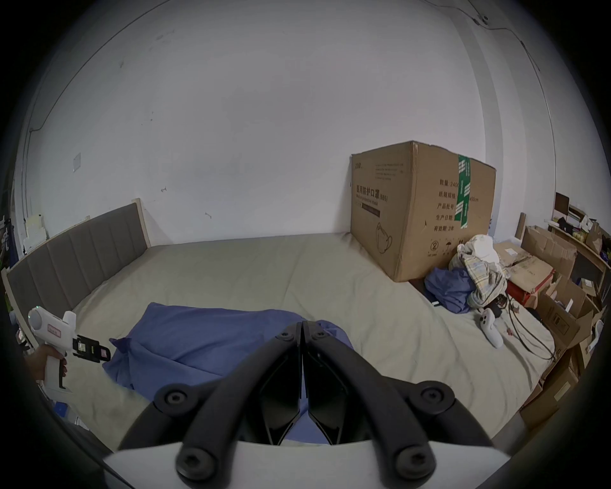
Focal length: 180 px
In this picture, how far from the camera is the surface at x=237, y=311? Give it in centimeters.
It's 49.1cm away.
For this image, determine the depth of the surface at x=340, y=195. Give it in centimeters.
109.5cm, roughly.
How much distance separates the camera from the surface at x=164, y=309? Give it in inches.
About 18.3in.
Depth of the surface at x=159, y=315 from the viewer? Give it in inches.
Roughly 17.2in from the viewpoint.
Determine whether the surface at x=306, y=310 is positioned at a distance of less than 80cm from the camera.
yes
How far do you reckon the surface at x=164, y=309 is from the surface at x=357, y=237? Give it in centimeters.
100.4cm
